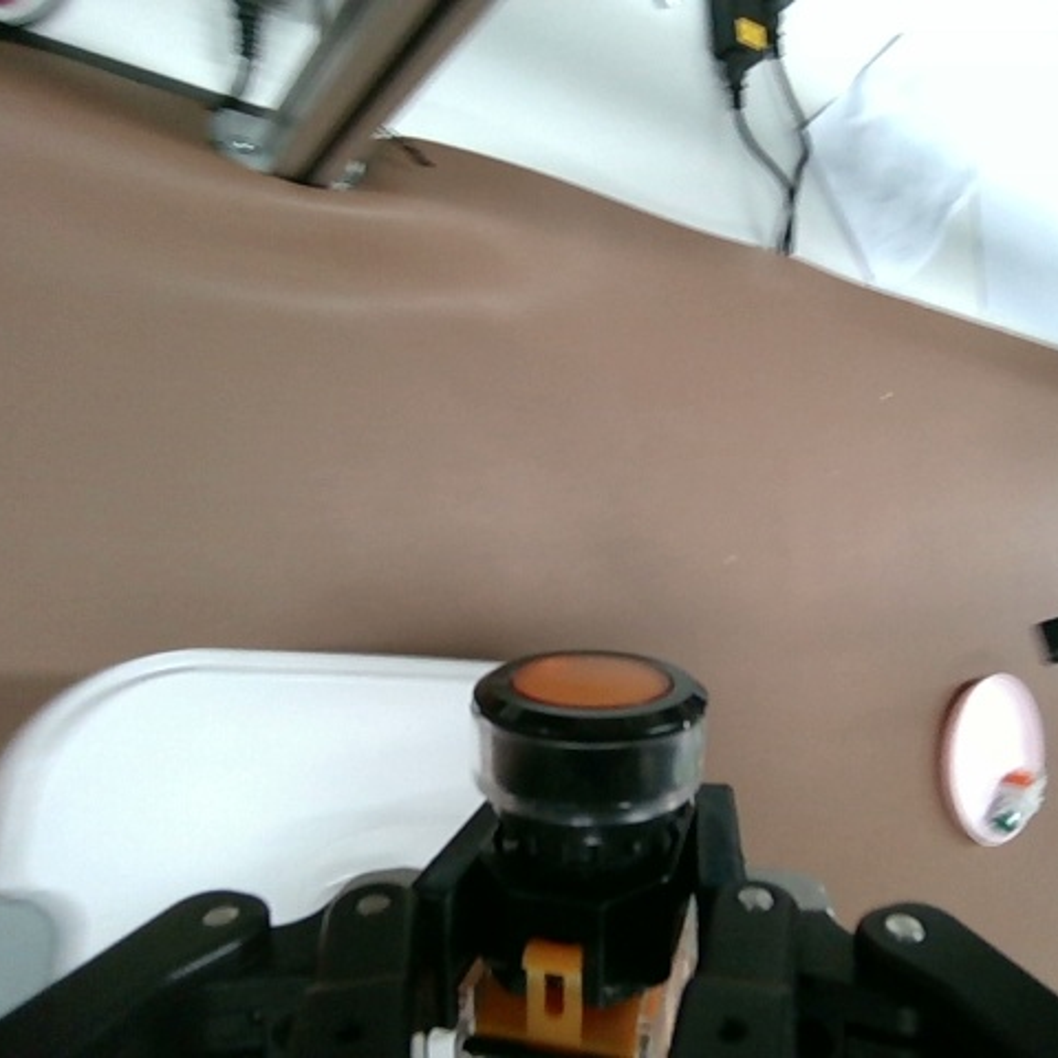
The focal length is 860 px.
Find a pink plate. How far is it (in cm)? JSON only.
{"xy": [990, 761], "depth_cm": 95.2}
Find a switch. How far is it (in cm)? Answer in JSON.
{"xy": [589, 761], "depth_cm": 11.6}
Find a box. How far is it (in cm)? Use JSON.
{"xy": [186, 770], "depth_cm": 32.7}
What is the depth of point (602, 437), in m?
0.651
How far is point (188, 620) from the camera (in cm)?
46.7
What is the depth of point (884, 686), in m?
0.848
